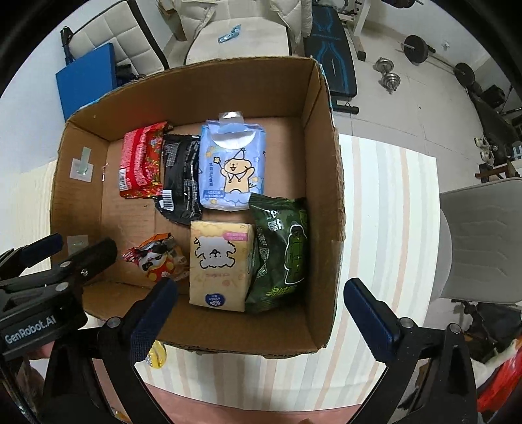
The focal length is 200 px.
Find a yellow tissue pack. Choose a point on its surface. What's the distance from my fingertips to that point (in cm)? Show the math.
Where the fingertips would meet: pixel (262, 276), depth ≈ 12.9 cm
Yellow tissue pack: pixel (220, 264), depth ≈ 18.0 cm
Ahead = object depth - fingertip depth = 18.0 - 12.9 = 5.1 cm
Right of the fingertips ≈ -3.9 cm
Down from the fingertips ≈ 0.4 cm
Distance = √(ahead² + right² + down²) = √(5.1² + (-3.9)² + 0.4²) = 6.4 cm
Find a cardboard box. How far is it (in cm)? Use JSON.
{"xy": [321, 183], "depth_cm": 15.5}
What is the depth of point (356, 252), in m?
0.22
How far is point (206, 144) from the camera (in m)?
0.19
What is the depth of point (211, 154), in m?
0.19
